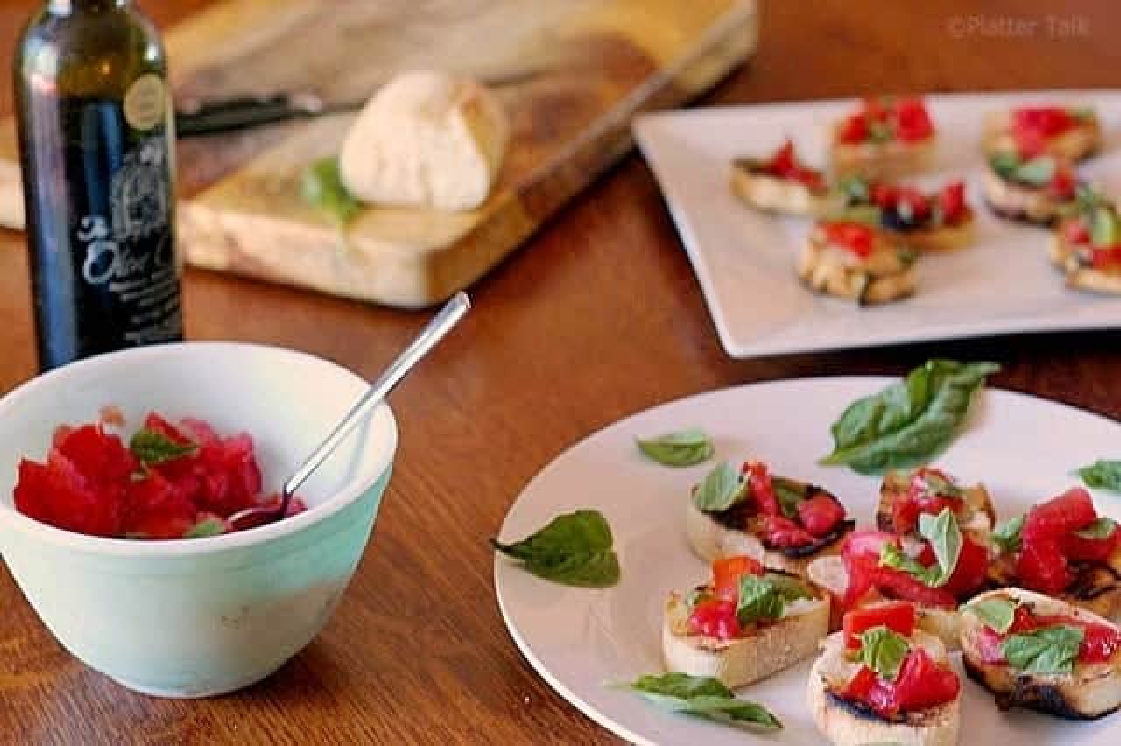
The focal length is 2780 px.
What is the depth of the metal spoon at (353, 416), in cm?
104.4
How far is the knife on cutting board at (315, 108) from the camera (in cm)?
150.3
